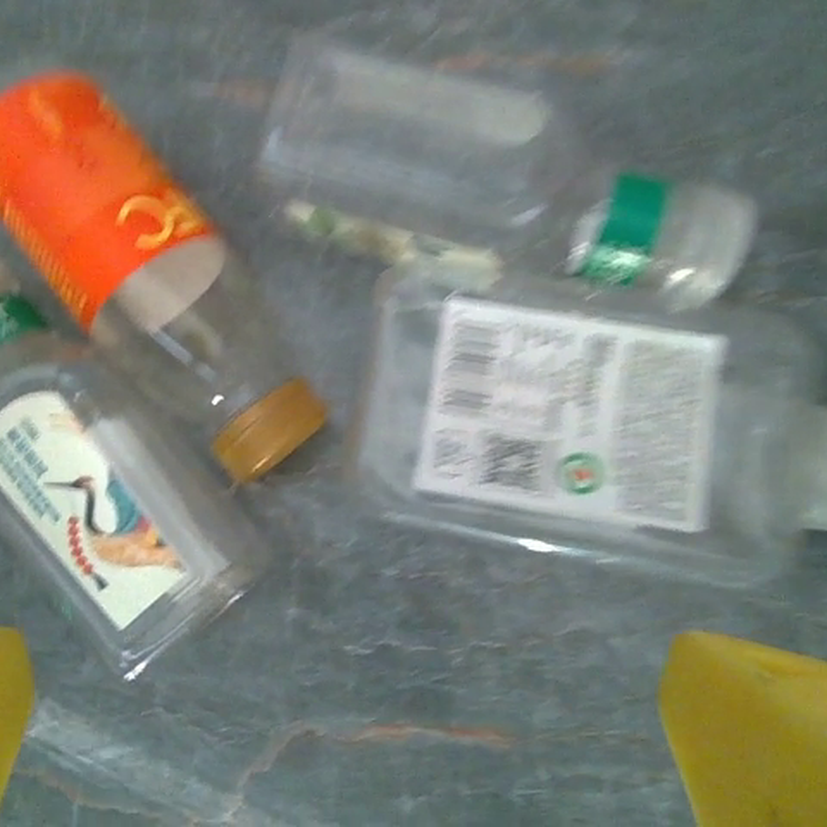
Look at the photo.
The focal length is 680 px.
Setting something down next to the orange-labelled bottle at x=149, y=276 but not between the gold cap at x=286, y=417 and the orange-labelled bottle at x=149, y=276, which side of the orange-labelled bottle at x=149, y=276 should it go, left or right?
Left

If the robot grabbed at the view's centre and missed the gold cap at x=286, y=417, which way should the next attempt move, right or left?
Left

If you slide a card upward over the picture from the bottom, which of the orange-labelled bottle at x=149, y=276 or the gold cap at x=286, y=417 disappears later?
The orange-labelled bottle

